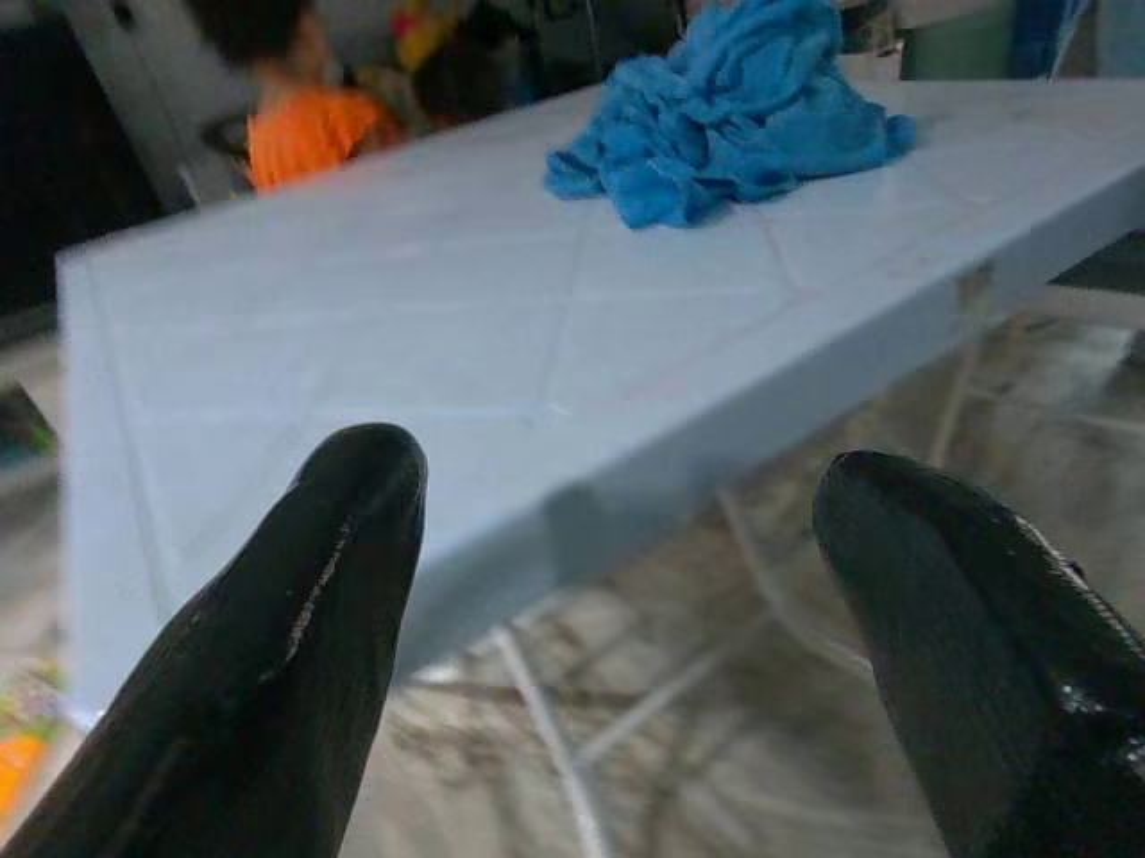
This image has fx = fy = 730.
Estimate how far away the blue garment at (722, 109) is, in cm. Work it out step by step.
True size ≈ 21.7 cm
Edge pixels: (546, 165), (841, 72)
Size in the image = √((841 - 546)² + (165 - 72)²) = 309 px
Distance = focal length · true size / size in the image = 730 · 21.7 / 309 = 51.3 cm
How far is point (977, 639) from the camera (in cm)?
6.8
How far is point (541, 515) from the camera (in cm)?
23.8
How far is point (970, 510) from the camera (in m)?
0.075
